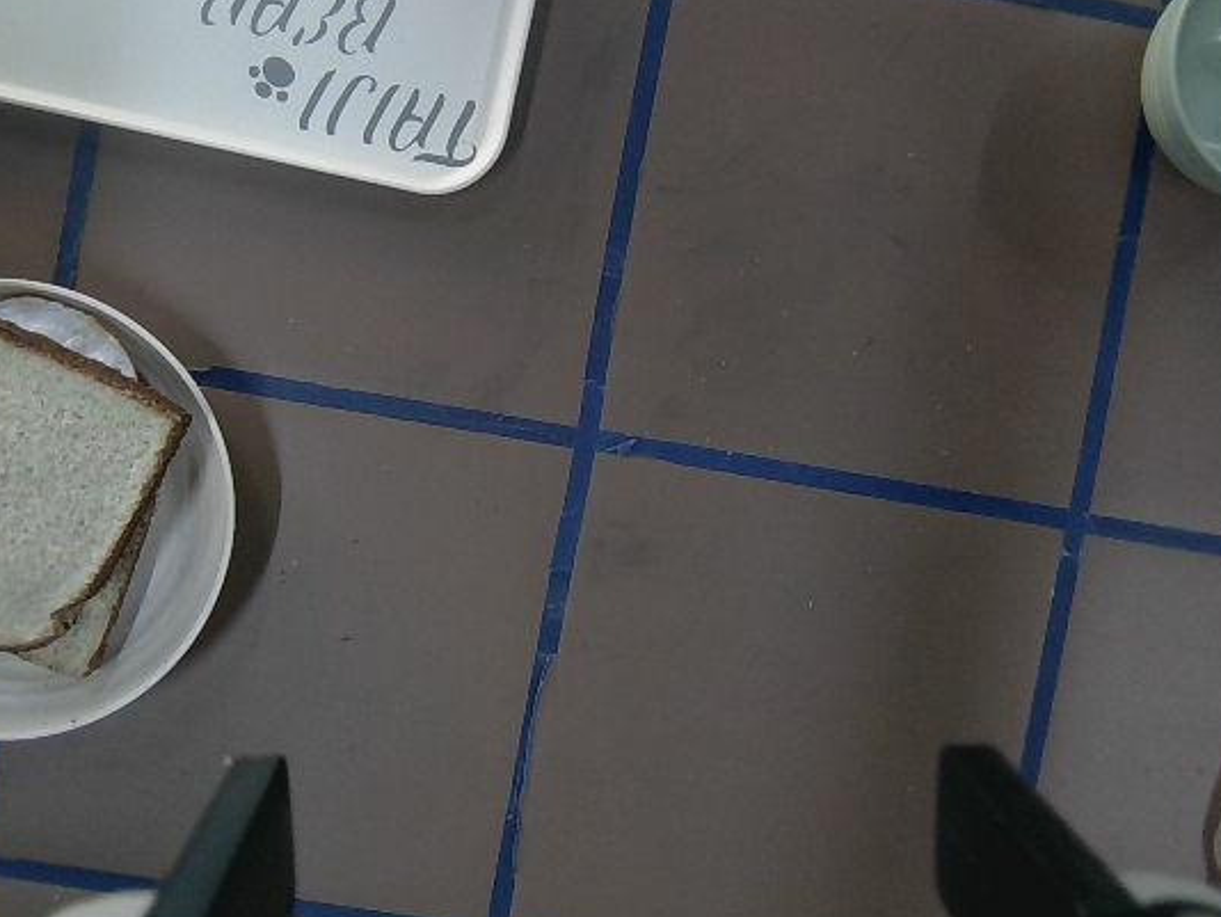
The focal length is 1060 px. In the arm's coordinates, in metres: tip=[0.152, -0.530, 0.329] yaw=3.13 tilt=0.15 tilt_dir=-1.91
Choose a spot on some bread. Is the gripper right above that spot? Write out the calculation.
Bread: pixel (24, 458)
Spot straight below the gripper: (523, 536)
Offset right in the picture ~ -0.207 m
Offset up in the picture ~ 0.042 m
Picture right, in the arm's axes = (cos(yaw), sin(yaw)) = (cos(3.13), sin(3.13)) = (-1.000, 0.012)
Picture up, in the arm's axes = (-sin(yaw), cos(yaw)) = (-0.012, -1.000)
Move = offset right * picture right + offset up * picture up = -0.207 * (-1.000, 0.012) + 0.042 * (-0.012, -1.000) = (0.206, -0.044) m
Target = tip + move = (0.152, -0.530) + (0.206, -0.044) = (0.358, -0.574) m
Distance to move = sqrt(0.206**2 + (-0.044)**2) = 0.211 m
Lined up (within 0.02 m)? 0.211 >= 0.02, so no
